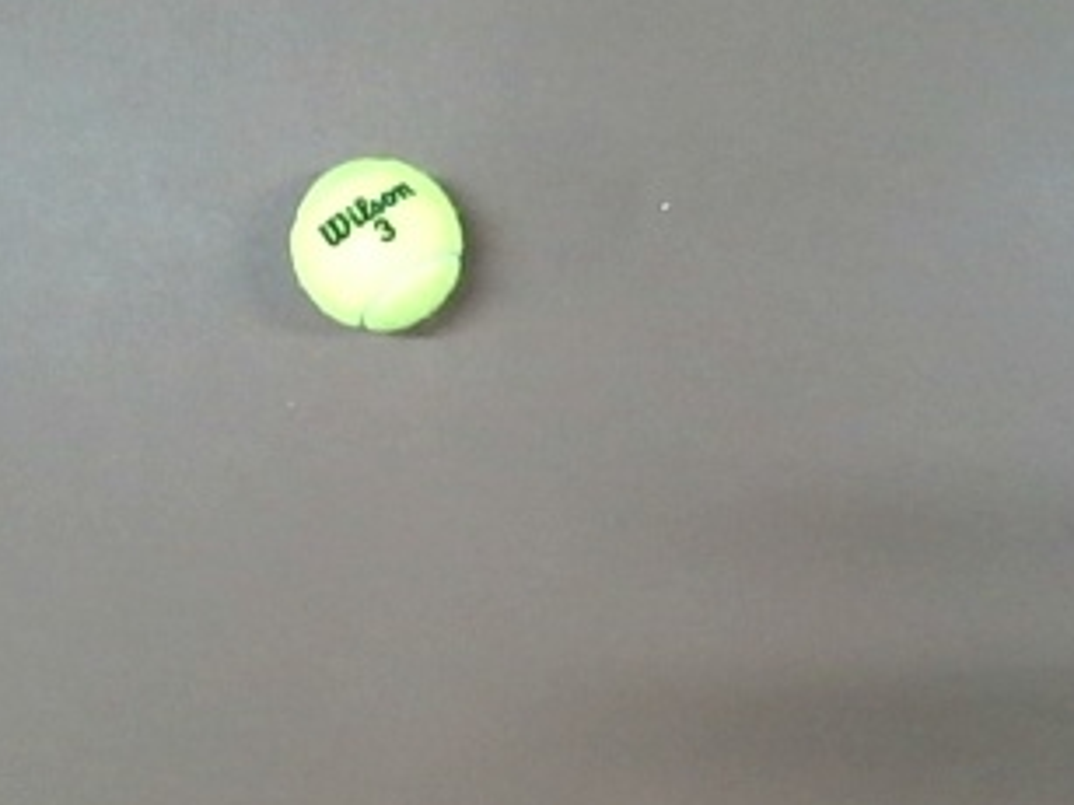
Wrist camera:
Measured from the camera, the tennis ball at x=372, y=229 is 20.6 in away.
